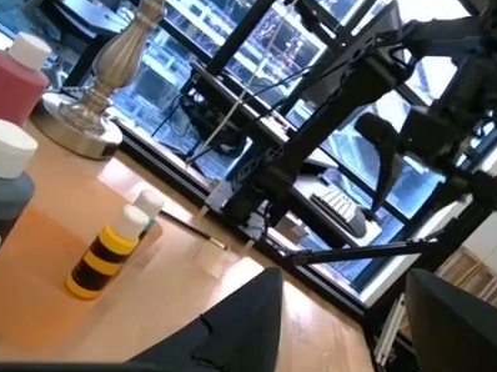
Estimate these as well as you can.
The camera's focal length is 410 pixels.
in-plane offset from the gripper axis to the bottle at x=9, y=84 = 28 centimetres left; 4 centimetres up.
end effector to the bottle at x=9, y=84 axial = 28 centimetres.
